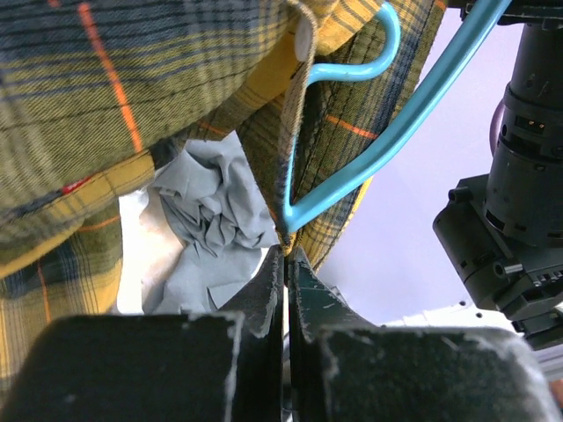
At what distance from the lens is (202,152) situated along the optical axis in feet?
1.492

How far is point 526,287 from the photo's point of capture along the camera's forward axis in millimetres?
192

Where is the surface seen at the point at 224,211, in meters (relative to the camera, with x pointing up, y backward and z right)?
(0.000, -0.509, -0.090)

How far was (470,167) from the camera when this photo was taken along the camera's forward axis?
633mm

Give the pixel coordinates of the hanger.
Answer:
(387, 132)

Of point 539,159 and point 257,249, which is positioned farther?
point 257,249

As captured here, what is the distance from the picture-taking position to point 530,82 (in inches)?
5.63

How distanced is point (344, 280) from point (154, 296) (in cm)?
46.1

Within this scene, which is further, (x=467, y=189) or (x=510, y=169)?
(x=467, y=189)

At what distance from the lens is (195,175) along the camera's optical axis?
0.451 metres

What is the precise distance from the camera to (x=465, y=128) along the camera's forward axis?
61.9cm

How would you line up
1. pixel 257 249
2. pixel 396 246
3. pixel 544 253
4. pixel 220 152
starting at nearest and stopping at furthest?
1. pixel 544 253
2. pixel 220 152
3. pixel 257 249
4. pixel 396 246

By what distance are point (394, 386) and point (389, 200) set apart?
69.3 centimetres

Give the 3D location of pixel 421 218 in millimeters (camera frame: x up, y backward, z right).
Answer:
(-14, -686, 272)

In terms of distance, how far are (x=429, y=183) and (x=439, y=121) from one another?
0.380 feet

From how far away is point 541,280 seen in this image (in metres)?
0.187

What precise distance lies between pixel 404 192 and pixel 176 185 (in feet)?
1.452

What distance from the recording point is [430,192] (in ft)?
2.186
